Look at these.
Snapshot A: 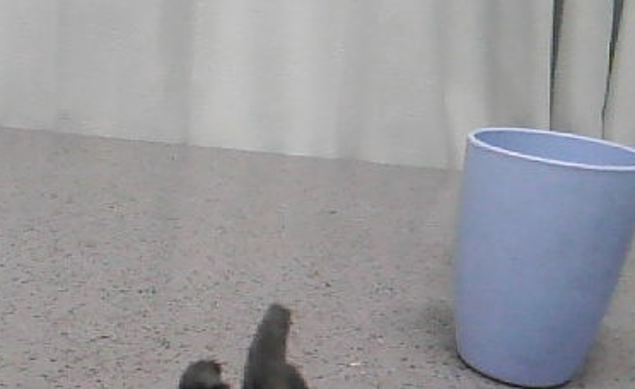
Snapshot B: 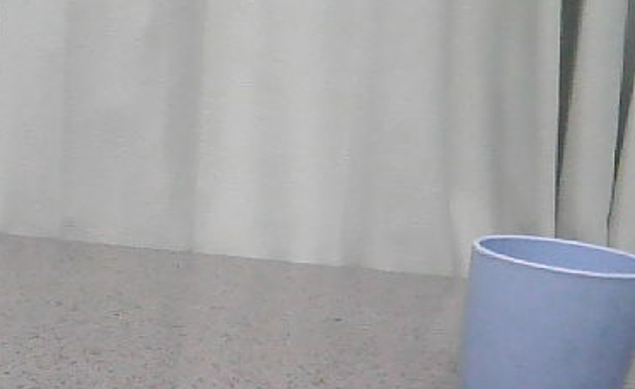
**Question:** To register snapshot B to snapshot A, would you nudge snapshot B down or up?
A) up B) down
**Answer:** A) up

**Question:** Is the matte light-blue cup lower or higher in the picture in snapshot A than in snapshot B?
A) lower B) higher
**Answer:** B) higher

